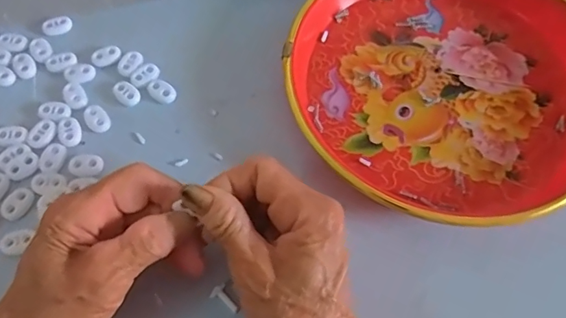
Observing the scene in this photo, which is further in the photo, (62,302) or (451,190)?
(451,190)

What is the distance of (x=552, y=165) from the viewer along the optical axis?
334mm

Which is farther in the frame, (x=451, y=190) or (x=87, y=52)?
(x=87, y=52)

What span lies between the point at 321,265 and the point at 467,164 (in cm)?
15.2

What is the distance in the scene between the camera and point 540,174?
0.331 m

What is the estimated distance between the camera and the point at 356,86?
360 mm

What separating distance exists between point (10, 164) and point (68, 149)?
0.038 metres

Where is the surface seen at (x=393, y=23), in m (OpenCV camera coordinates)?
(0.086, -0.106, 0.386)

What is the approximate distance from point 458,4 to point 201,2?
0.204 m

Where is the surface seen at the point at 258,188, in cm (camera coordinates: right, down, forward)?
(-1.3, 1.5, 25.4)

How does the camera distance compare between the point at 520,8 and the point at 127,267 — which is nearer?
the point at 127,267

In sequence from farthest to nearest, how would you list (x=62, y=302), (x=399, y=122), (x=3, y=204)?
(x=399, y=122)
(x=3, y=204)
(x=62, y=302)

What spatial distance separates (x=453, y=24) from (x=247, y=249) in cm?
25.8

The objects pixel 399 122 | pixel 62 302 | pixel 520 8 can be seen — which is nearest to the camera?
pixel 62 302

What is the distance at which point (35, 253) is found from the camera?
0.769 feet

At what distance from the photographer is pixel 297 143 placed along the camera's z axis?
340mm

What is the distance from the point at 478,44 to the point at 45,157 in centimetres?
32.4

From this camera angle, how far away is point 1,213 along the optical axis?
0.305 m

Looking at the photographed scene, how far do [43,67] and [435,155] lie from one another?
0.290m

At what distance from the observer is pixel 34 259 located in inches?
9.16

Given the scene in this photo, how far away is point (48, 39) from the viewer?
1.208 ft

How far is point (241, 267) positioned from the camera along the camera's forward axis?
23.6 cm

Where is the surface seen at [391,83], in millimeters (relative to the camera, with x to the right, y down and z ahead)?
(79, -55, 360)
